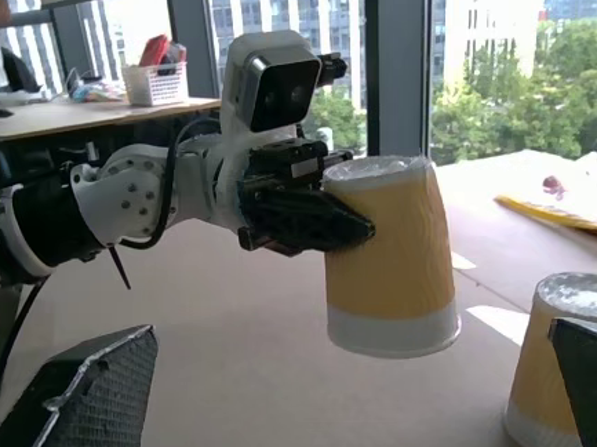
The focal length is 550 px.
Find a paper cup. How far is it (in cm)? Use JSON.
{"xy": [388, 286], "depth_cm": 29.4}
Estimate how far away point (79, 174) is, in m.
0.36
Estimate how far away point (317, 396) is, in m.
0.34
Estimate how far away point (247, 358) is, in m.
0.39
